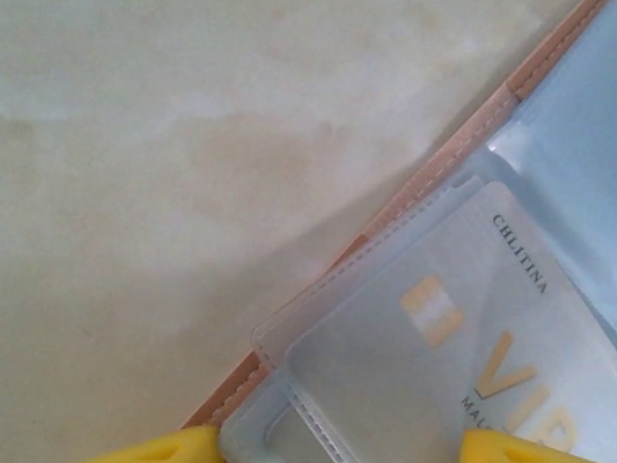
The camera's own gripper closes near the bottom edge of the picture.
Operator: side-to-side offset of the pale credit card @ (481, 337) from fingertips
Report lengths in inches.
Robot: right: 1.0 inches
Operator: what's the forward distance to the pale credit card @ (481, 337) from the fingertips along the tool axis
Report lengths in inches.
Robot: around 0.5 inches
